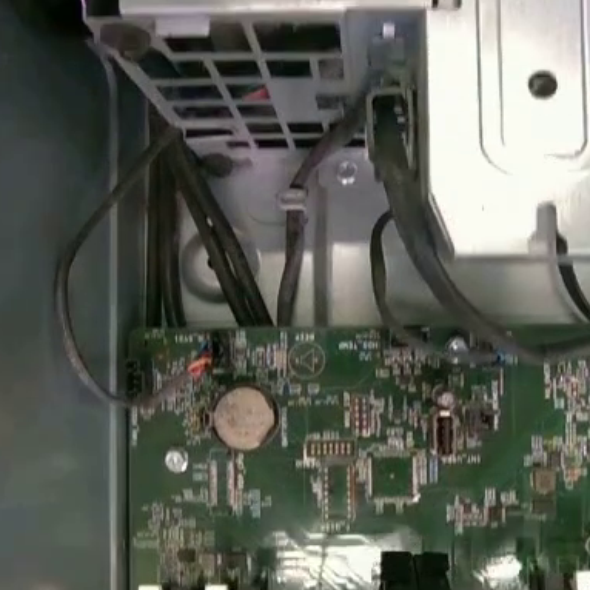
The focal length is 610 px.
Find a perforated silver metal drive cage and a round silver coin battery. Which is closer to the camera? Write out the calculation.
Perforated silver metal drive cage: pixel (538, 103), depth ≈ 12.6 cm
Round silver coin battery: pixel (242, 415), depth ≈ 19.9 cm
Compare the depths: 12.6 < 19.9
Closer to the camera: perforated silver metal drive cage
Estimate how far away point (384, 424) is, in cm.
20.6
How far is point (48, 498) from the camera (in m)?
0.159
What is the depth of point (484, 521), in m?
0.205
